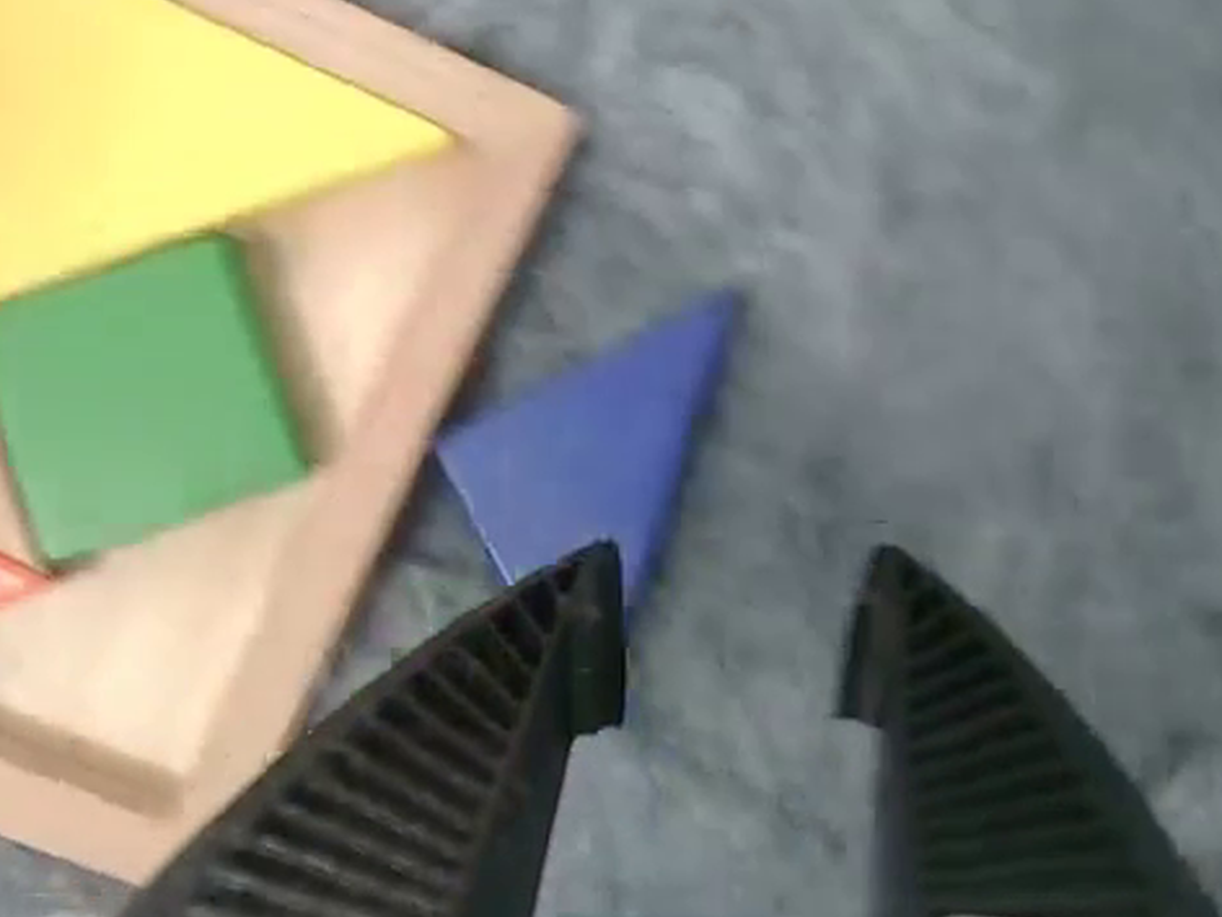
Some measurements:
1. Would pushing the blue triangle located at <581, 462> away from the green square located at <125, 374> send it rightward in this image?
Options: yes | no
yes
2. Turning the image 90 degrees counterclockwise, in which half would the yellow triangle located at <78, 120> land, top or bottom?
Options: top | bottom
bottom
3. If this image were projected onto a see-through screen, is the wooden tray located at <78, 721> on the left or right for viewers on the projector's side?
Options: right | left
left
4. One person says the green square located at <125, 374> is left of the blue triangle located at <581, 462> in the camera view; another says right. Which word did the mistaken person use: right or left?
Options: right | left
right
